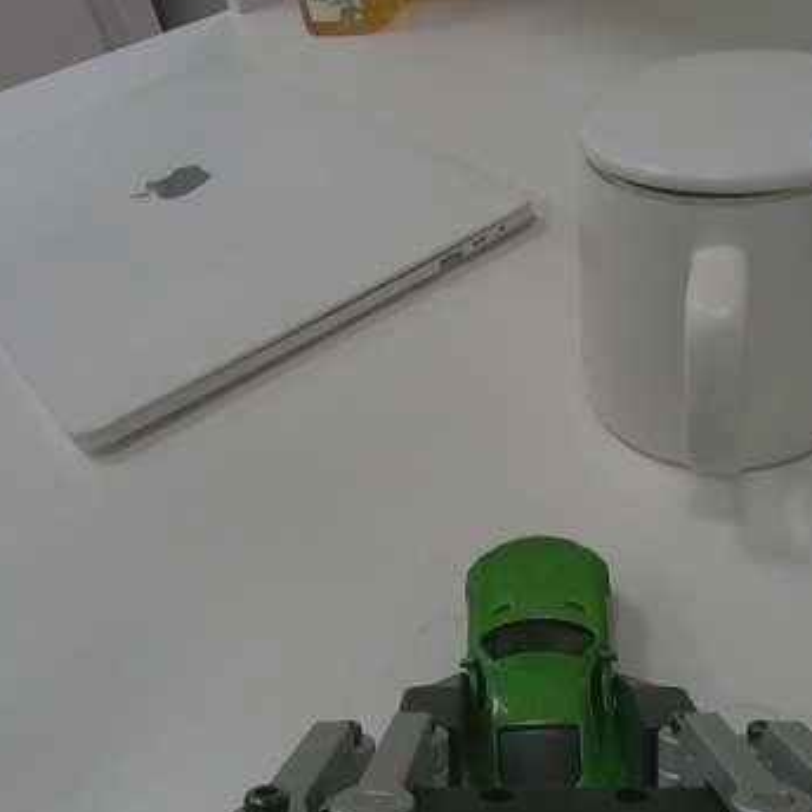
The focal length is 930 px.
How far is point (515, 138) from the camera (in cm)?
46.7
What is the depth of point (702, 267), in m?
0.226
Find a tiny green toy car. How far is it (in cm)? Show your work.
Pixel: (541, 655)
Opposite edges: (463, 666), (614, 660)
Size in pixels = √((614 - 463)² + (666 - 660)²) = 151 px
Actual size ≈ 3.4 cm
Depth = focal length × actual size / size in pixels = 930 × 3.4 / 151 = 20.9 cm
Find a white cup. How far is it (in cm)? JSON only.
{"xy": [730, 246], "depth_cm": 22.8}
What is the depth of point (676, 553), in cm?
26.3
